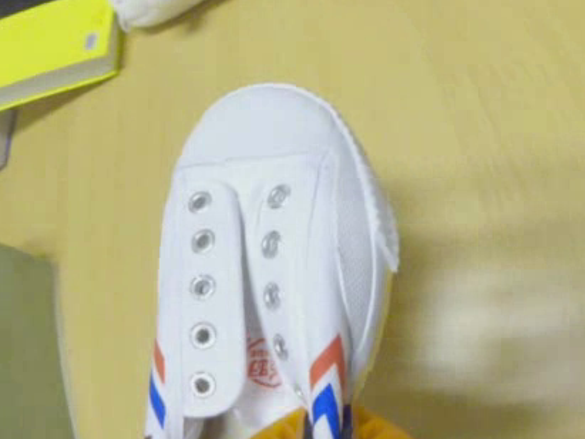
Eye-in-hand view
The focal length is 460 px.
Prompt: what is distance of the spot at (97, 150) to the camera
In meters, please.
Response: Approximately 0.45 meters.

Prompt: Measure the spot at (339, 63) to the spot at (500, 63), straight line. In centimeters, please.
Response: About 13 centimeters, straight-line.

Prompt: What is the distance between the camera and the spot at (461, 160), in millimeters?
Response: Roughly 286 millimeters from the viewpoint.

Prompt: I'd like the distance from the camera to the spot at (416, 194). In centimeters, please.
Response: Roughly 29 centimeters from the viewpoint.

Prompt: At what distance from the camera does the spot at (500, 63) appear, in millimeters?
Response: Its depth is about 299 millimeters.

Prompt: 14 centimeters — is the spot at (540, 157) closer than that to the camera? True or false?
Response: false

